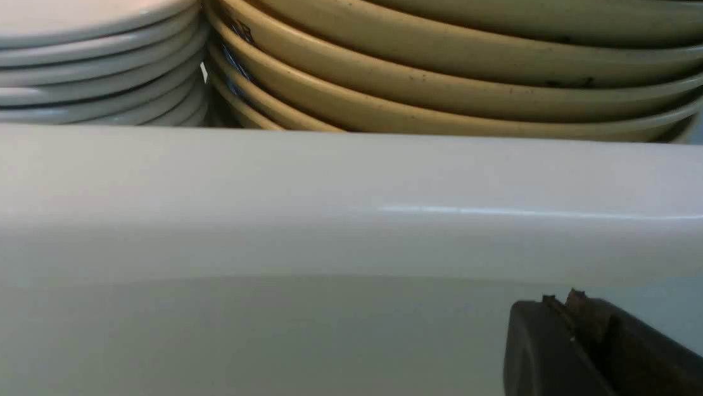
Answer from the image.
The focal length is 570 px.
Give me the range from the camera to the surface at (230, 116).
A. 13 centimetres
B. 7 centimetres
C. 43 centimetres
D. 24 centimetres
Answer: D
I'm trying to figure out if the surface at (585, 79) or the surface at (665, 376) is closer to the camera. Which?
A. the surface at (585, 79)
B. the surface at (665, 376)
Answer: B
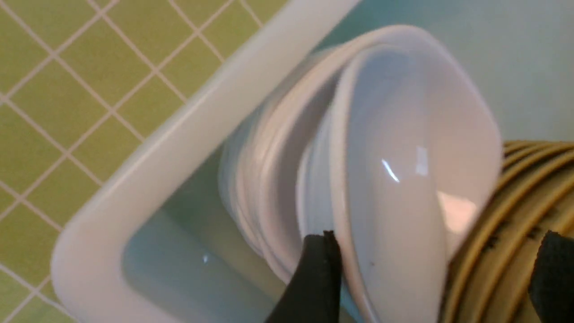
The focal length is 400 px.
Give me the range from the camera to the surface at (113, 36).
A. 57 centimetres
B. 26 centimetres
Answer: B
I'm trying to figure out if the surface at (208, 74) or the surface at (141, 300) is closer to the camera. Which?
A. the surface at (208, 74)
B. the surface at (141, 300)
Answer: B
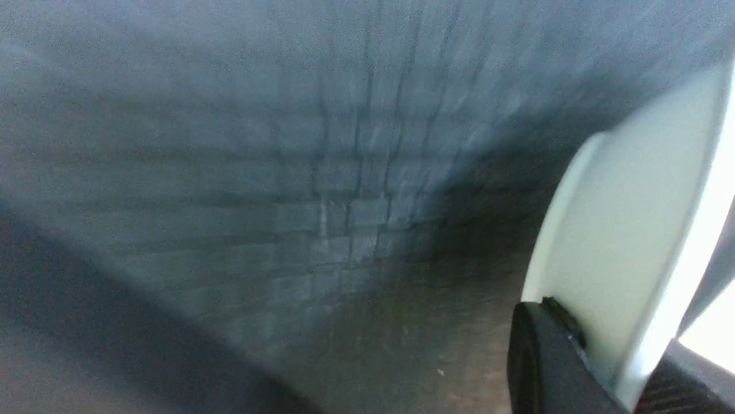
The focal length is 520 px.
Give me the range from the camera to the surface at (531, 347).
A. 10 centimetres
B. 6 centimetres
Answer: A
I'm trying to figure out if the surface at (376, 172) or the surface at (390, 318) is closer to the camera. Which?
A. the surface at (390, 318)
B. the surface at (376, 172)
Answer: B
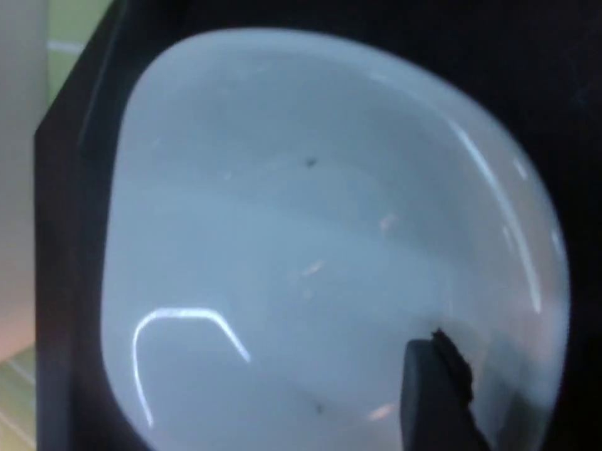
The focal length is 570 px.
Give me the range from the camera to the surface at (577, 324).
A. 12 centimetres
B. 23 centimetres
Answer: A
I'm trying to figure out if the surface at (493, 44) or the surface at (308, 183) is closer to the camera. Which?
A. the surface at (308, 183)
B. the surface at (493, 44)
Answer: B
